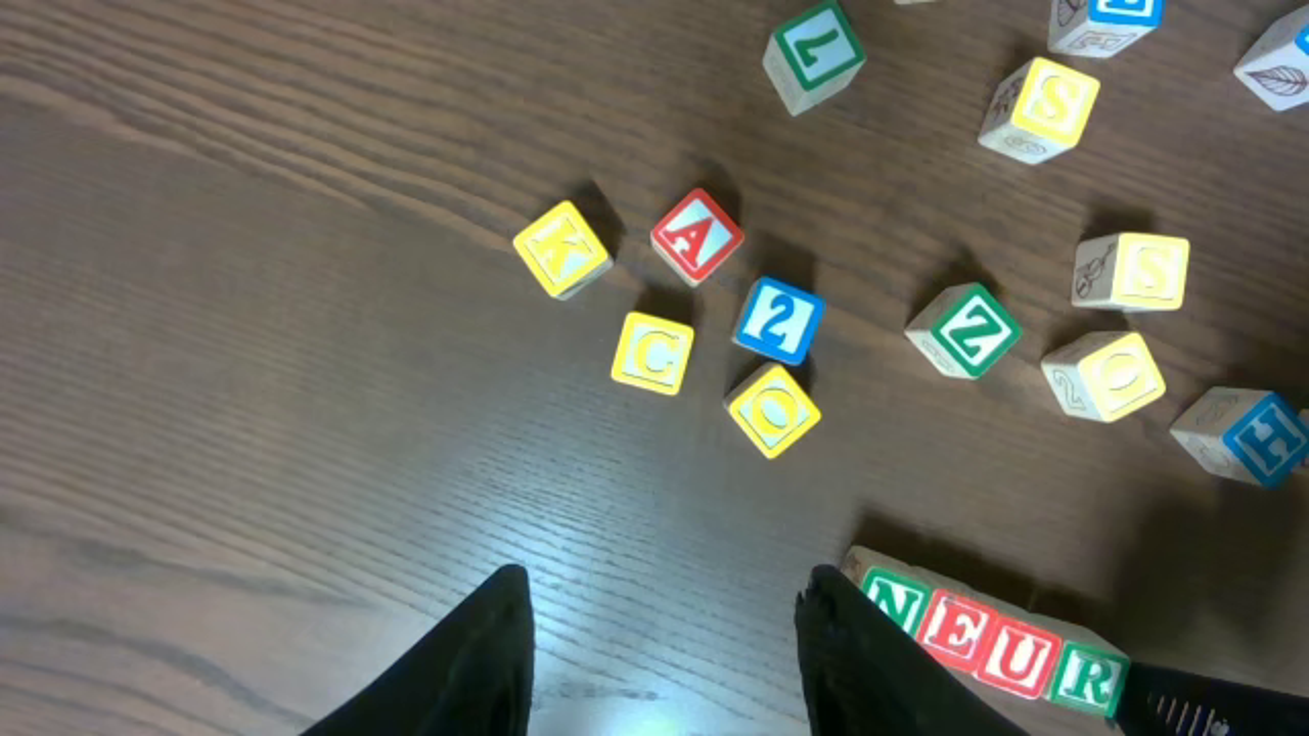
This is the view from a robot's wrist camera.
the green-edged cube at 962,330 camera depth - 11 in.
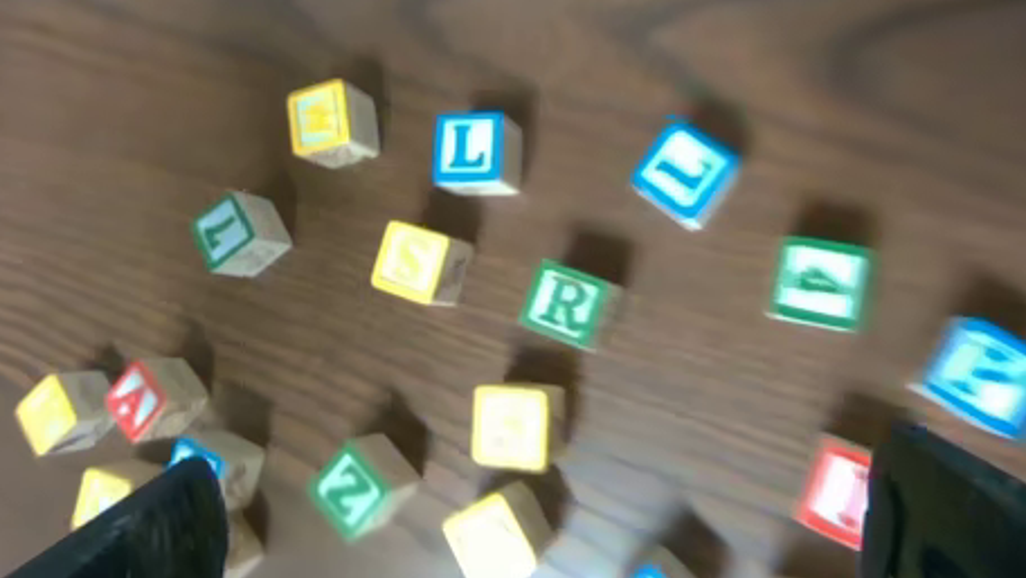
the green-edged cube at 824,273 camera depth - 10 in.
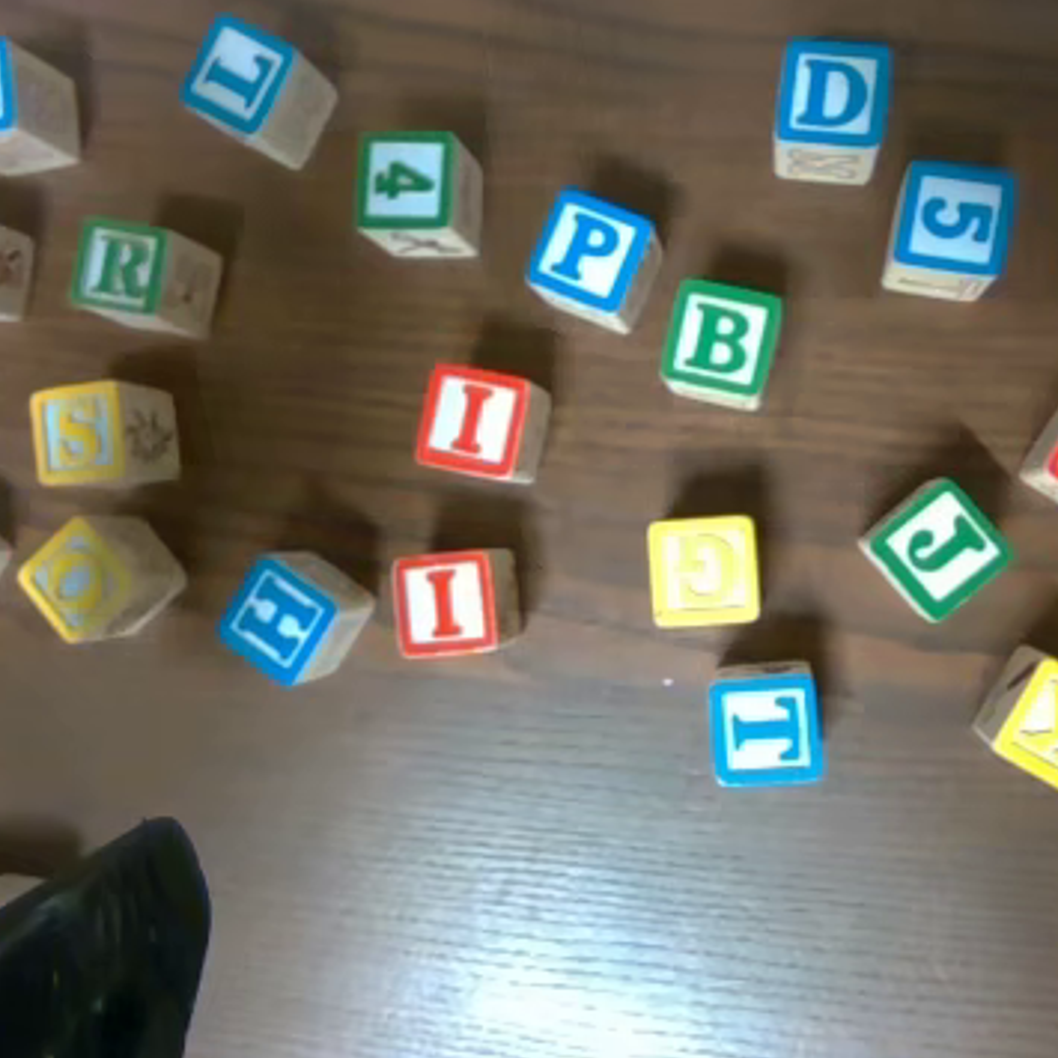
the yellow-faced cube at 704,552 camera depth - 11 in.
